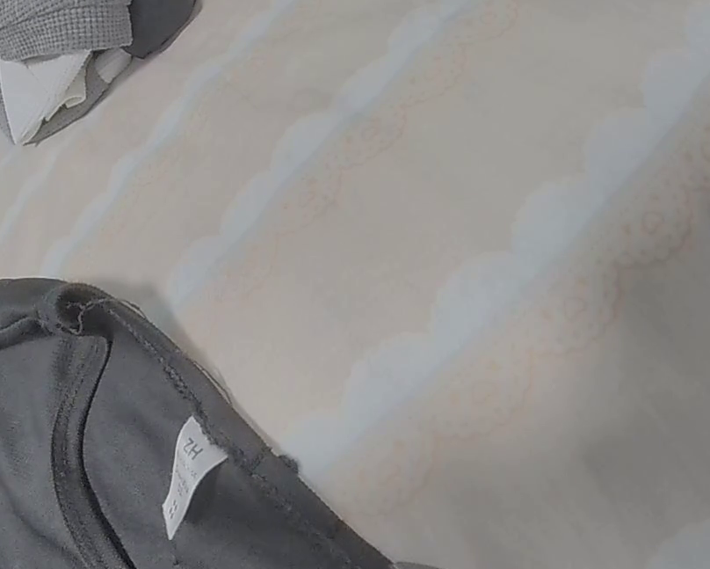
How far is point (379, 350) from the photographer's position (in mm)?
120

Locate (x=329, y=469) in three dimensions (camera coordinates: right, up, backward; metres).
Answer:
(-0.004, -0.046, -0.111)

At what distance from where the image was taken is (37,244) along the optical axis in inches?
7.85

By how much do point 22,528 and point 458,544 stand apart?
0.159m

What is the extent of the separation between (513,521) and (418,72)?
129 mm

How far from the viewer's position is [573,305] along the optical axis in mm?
109

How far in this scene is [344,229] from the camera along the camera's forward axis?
13.7 cm

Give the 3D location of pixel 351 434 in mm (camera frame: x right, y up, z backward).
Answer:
(0, -37, -113)

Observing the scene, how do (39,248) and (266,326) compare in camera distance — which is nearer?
(266,326)

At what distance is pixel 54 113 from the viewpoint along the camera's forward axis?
226 millimetres

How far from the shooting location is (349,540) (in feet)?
0.336

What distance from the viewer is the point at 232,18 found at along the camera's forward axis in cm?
20.4

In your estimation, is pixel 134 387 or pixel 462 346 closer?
pixel 462 346

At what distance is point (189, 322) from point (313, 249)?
48 millimetres

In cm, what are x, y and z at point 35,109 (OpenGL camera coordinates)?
(-17.4, 11.1, -21.4)

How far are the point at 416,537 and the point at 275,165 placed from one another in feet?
0.395

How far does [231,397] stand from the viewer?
0.128 m

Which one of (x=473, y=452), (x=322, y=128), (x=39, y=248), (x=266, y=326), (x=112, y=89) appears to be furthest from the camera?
(x=112, y=89)

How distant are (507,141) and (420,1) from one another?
0.234 feet

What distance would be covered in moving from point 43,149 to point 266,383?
9.10 inches

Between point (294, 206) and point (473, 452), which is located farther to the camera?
point (294, 206)

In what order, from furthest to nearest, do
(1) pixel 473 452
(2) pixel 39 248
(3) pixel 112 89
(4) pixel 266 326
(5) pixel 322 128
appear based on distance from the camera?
(3) pixel 112 89, (2) pixel 39 248, (5) pixel 322 128, (4) pixel 266 326, (1) pixel 473 452

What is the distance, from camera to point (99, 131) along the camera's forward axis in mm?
214
